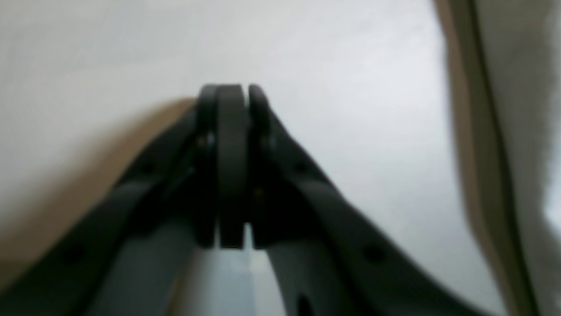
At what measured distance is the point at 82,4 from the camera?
115 mm

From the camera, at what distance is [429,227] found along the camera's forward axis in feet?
0.456

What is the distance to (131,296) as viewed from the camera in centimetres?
7.0

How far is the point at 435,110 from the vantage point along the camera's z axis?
0.139 metres

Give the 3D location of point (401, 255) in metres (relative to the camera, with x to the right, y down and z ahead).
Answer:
(0.020, 0.016, 0.069)

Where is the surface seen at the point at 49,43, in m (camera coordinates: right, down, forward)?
(-0.074, -0.037, 0.113)

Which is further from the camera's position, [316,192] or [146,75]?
[146,75]

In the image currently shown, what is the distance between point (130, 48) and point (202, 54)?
0.024 metres

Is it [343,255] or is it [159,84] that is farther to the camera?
[159,84]

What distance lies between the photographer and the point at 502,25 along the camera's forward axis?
0.461 ft

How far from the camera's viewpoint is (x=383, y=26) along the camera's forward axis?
13.3 centimetres

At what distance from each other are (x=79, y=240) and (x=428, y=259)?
11.4 centimetres

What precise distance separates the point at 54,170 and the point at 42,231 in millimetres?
20

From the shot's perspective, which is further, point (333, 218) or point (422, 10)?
point (422, 10)

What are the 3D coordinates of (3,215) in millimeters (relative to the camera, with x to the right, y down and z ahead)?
(-88, 19, 114)

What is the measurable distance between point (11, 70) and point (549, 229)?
183 mm

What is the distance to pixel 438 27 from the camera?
0.455ft

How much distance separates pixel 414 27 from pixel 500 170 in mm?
59

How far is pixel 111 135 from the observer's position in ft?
0.387

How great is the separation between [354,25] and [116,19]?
0.079 m

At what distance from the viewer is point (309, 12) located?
0.127 metres
